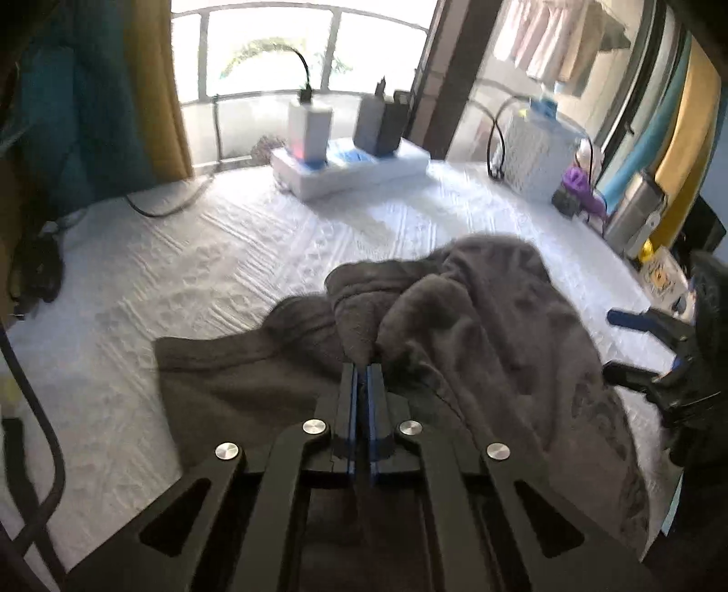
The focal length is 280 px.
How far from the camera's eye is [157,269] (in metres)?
0.165

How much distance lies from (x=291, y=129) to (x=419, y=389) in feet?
0.824

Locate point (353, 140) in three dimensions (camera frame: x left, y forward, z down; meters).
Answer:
(0.009, 0.285, -0.185)

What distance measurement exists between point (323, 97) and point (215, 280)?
177.3cm

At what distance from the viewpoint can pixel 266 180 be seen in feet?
0.851

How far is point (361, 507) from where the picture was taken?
0.098 m

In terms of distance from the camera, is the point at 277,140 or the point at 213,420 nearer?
the point at 213,420

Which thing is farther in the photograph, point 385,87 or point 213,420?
point 385,87

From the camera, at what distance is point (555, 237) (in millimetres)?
310

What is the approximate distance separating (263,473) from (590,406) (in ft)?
0.642

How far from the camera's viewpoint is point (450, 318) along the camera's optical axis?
0.498 ft

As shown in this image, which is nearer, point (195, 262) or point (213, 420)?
point (213, 420)

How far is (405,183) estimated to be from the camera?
0.304 metres

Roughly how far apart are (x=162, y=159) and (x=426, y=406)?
31.2cm

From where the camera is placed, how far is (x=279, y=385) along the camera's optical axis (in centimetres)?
13.3

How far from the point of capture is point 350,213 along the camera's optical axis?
24.6 cm

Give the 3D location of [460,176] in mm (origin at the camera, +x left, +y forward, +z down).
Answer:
(-141, 353, -178)

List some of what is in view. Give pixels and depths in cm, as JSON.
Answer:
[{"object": "crumpled dark grey garment", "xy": [478, 319], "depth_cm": 15.9}, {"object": "white textured tablecloth", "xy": [205, 273], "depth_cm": 17.3}]
